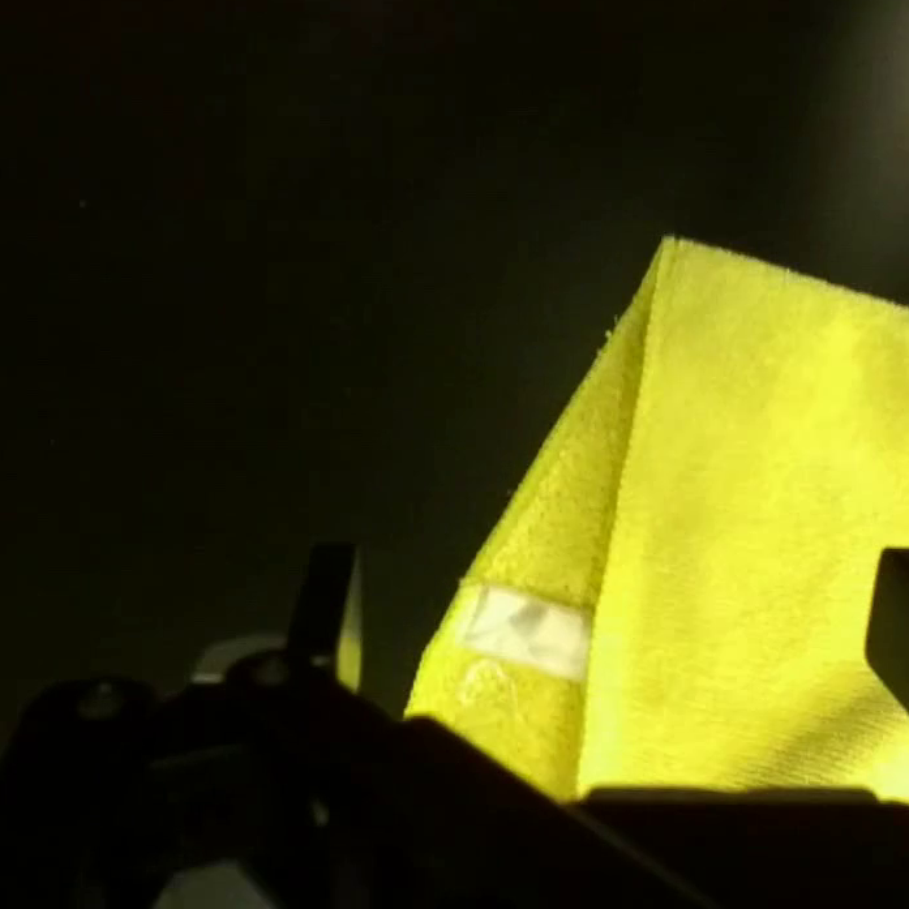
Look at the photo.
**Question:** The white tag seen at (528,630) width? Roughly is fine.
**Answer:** ~0.02m

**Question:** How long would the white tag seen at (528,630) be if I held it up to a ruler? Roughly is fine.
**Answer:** ~0.04m

